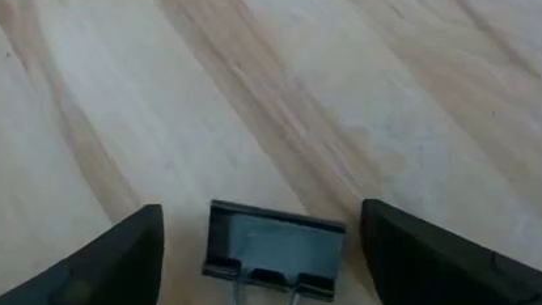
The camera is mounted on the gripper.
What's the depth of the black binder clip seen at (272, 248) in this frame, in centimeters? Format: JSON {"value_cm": 11}
